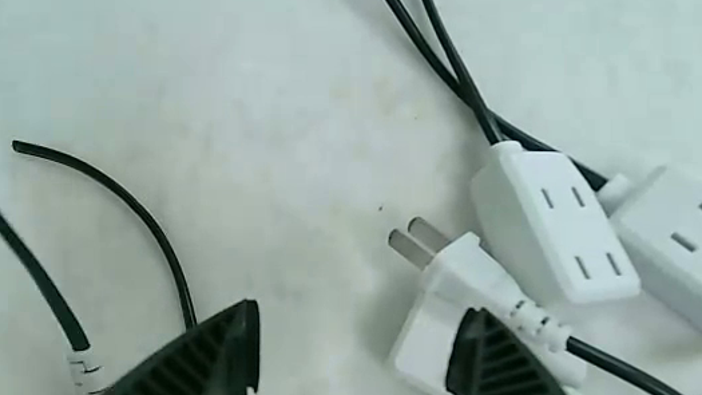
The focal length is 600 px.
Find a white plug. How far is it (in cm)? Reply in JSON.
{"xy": [543, 220], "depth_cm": 17.0}
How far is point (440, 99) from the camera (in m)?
0.206
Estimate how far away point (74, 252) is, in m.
0.212
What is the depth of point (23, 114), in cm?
22.9
